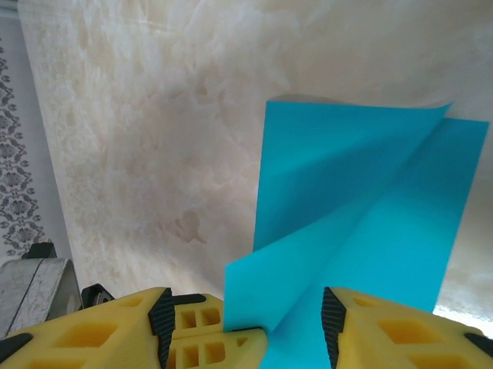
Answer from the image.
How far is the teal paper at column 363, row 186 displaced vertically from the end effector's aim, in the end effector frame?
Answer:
Up 0.016 m.
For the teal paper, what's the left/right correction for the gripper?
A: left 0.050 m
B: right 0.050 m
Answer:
B
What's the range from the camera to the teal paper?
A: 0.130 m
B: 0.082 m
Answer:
A
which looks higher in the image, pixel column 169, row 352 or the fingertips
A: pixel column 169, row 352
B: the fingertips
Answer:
B
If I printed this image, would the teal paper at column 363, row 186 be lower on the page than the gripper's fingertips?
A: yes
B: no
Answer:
B
